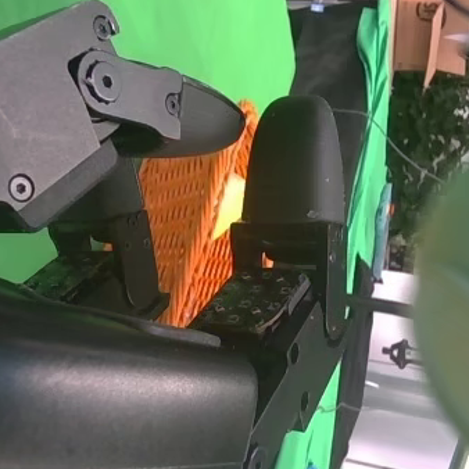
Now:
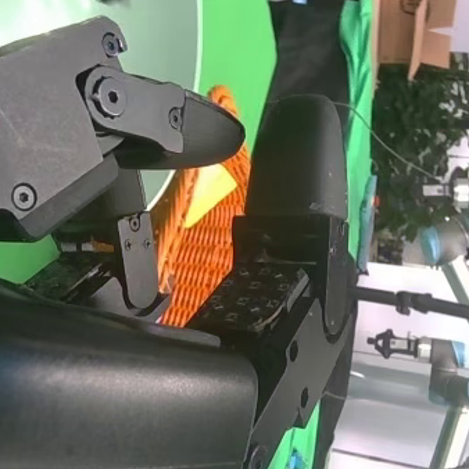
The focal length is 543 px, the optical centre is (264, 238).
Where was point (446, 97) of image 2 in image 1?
[460, 104]
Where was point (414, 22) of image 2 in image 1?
[430, 29]
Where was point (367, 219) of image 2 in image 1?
[382, 227]
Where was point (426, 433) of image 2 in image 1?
[442, 445]
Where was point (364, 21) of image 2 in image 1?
[382, 29]
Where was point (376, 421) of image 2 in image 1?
[390, 431]
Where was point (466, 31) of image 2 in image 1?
out of view
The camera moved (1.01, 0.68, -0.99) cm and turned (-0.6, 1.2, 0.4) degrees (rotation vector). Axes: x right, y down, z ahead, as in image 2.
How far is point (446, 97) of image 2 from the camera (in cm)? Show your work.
Same point in image 1: (460, 104)
Lens distortion: small
Corrected for the turn = (460, 104) rotated by (0.6, -1.2, -0.4) degrees = (447, 98)
Parallax in x = 447 - 446 = 1 px, too small to triangulate
Depth by eye ≈ 455.8 cm
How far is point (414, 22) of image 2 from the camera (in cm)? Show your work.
Same point in image 1: (430, 29)
Lens distortion: small
Corrected for the turn = (430, 29) rotated by (0.6, -1.2, -0.4) degrees = (417, 23)
Parallax in x = 417 - 414 = 3 px, too small to triangulate
Depth by eye ≈ 237.1 cm
